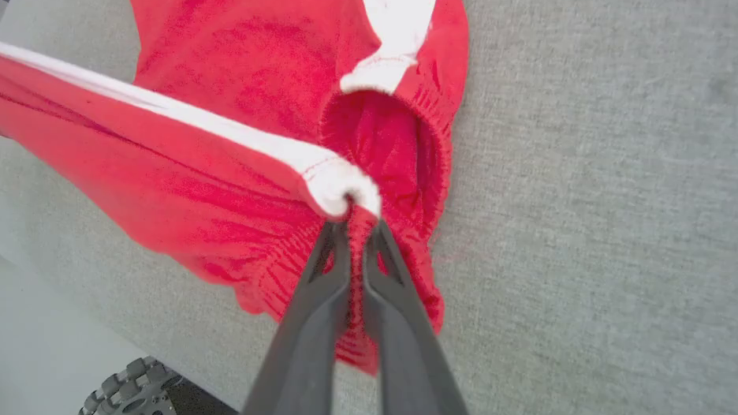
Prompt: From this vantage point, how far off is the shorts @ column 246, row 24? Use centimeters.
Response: 20 cm

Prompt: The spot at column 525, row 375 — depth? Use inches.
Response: 6 in

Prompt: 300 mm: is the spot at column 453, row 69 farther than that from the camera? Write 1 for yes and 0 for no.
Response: 0

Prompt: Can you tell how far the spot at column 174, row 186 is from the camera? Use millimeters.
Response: 149 mm

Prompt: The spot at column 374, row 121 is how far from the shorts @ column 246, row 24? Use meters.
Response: 0.11 m

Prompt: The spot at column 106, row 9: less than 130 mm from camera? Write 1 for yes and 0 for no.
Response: 0

